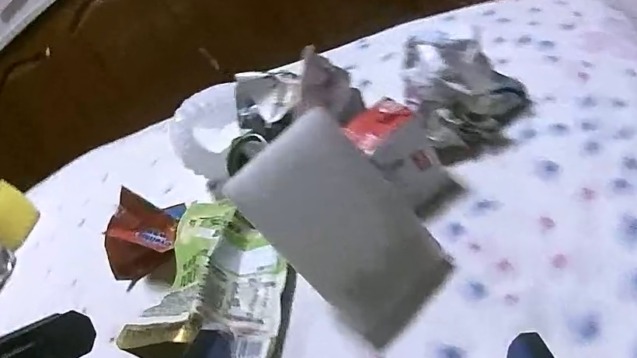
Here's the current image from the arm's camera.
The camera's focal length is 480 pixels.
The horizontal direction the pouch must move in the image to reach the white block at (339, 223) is right.
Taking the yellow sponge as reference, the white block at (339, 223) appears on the right side in the photo.
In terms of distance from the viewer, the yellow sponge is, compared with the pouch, farther.
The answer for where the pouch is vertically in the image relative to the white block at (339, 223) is down.
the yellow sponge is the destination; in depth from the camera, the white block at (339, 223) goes farther
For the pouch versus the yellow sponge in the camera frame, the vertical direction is down.
